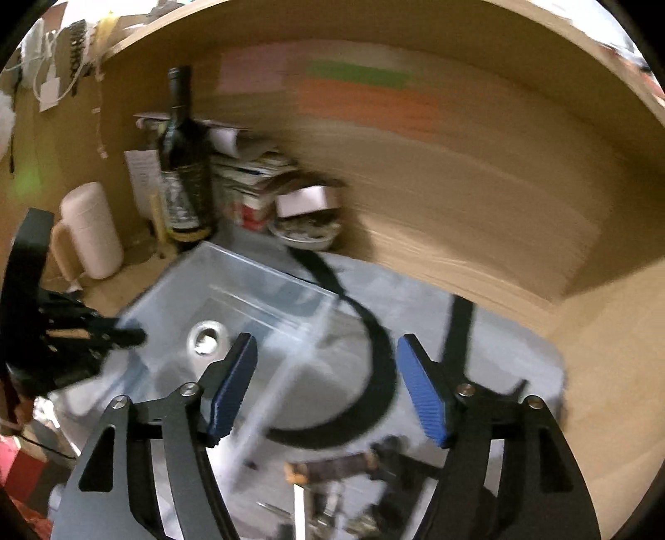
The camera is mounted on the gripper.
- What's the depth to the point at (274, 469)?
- Approximately 18.0 centimeters.
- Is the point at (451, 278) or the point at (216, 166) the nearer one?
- Looks like the point at (216, 166).
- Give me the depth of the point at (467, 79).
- It's about 21.8 centimeters away.
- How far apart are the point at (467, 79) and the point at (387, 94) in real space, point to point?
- It comes to 11.6 centimeters.
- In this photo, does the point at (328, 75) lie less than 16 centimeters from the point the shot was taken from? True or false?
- False
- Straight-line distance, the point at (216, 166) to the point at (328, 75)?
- About 21.6 centimeters, straight-line.
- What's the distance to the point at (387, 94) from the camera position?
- It's about 28.1 centimeters away.
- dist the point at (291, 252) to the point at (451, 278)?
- It's about 27.0 centimeters.
